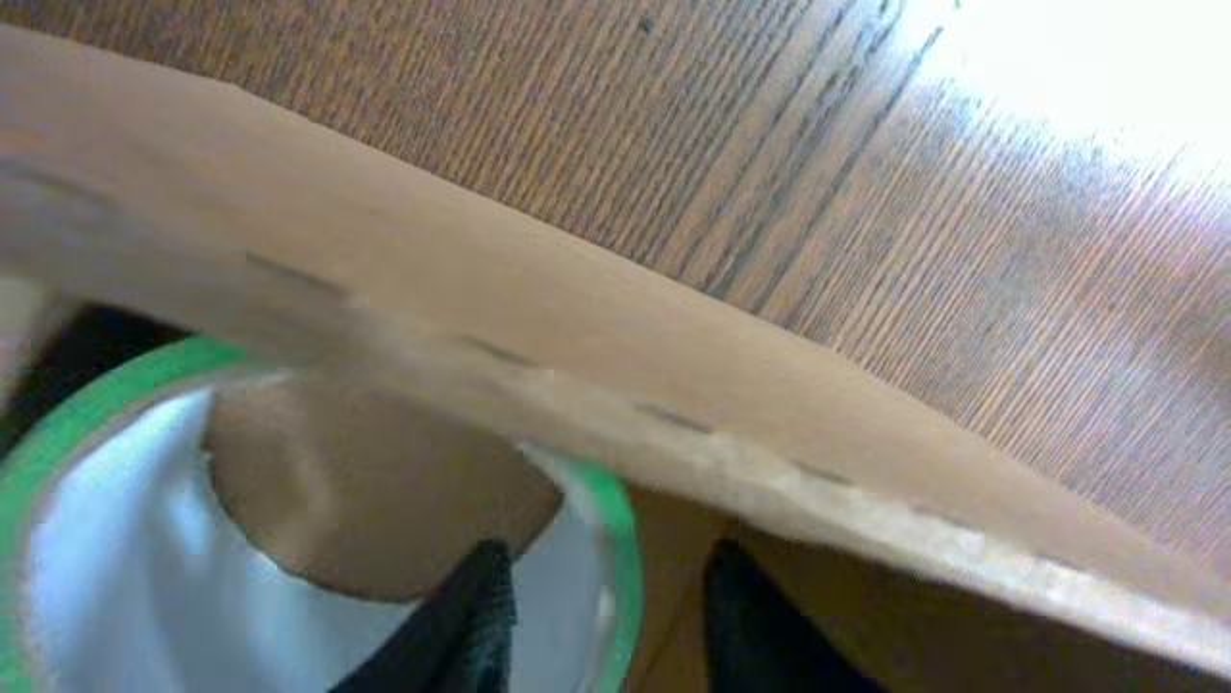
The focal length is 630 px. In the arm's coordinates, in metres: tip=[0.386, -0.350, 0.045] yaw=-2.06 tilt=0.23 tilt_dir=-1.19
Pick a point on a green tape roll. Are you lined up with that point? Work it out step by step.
Green tape roll: pixel (87, 416)
Where the gripper would land: (579, 434)
Offset right in the image ≈ -0.081 m
Offset up in the image ≈ 0.019 m
Image right, in the arm's axes = (cos(yaw), sin(yaw)) = (cos(-2.06), sin(-2.06)) = (-0.470, -0.883)
Image up, in the arm's axes = (-sin(yaw), cos(yaw)) = (0.883, -0.470)
Move = offset right × image right + offset up × image up = -0.081 × (-0.470, -0.883) + 0.019 × (0.883, -0.470) = (0.055, 0.063) m
New position = tip + move = (0.386, -0.350) + (0.055, 0.063) = (0.441, -0.287) m
Length of the move = √(0.055² + 0.063²) = 0.084 m
Lined up (within 0.02 m)? 0.084 ≥ 0.02, so no
